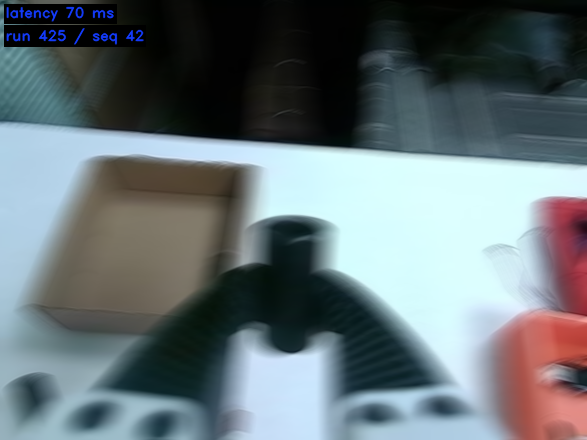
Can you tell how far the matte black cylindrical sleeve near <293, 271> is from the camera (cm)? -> The depth is 13.3 cm.
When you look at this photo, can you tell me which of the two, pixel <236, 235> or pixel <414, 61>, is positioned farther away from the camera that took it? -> I'd go with pixel <414, 61>.
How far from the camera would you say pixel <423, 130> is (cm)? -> I'd estimate 137.4 cm.
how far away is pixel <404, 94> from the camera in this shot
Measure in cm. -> About 146.6 cm.
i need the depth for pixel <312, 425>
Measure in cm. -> Somewhere near 30.9 cm.
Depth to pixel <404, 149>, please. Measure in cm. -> Approximately 133.8 cm.
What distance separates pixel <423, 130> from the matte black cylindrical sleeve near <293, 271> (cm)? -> The distance is about 134.3 cm.
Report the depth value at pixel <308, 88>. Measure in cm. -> It's roughly 96.7 cm from the lens.
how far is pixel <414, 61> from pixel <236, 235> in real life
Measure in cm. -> 138.5 cm or so.
